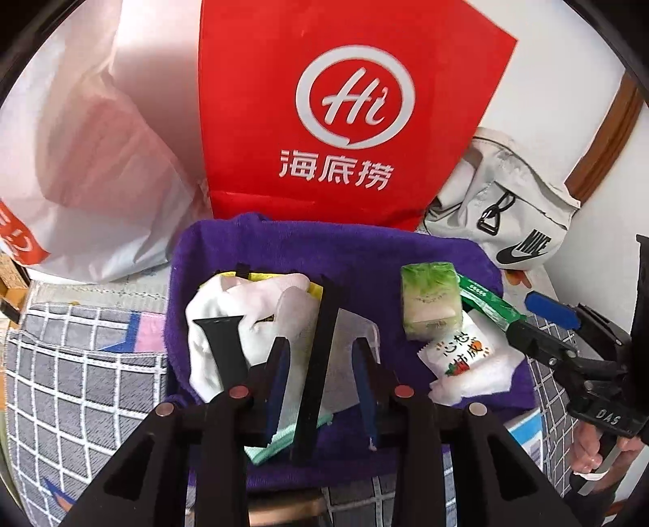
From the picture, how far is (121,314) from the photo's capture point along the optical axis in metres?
0.173

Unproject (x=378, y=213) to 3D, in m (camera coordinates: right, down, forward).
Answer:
(0.057, -0.069, 0.237)

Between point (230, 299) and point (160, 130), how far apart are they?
0.733 ft

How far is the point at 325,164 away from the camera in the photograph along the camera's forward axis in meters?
0.187

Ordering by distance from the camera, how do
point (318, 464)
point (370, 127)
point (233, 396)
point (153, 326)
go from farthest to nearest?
point (153, 326) → point (370, 127) → point (318, 464) → point (233, 396)

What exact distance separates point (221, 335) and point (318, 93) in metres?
0.167

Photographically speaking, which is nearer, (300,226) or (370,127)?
(370,127)

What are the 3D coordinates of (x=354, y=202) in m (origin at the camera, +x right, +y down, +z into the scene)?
(0.032, -0.075, 0.223)

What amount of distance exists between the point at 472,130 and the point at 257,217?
0.208m

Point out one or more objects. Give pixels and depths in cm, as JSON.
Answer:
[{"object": "black watch strap", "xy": [319, 357], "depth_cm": 12.4}]

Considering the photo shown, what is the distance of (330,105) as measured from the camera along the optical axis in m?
0.142

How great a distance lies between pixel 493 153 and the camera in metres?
0.196

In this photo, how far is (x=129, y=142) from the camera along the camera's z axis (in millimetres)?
116

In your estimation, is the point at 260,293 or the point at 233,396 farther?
the point at 260,293

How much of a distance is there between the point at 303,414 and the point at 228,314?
2.63 inches

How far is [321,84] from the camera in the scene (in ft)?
0.418

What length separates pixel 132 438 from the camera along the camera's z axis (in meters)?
0.047

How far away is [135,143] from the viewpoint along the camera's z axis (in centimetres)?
12.2
